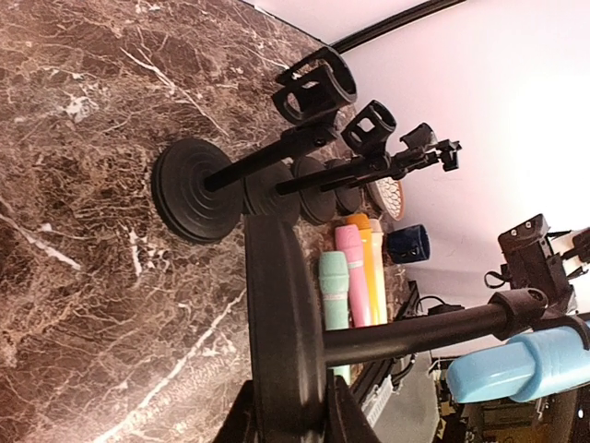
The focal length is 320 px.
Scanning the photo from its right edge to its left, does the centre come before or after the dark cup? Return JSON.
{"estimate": "after"}
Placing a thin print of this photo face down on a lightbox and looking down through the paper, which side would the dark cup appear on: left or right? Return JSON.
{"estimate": "left"}
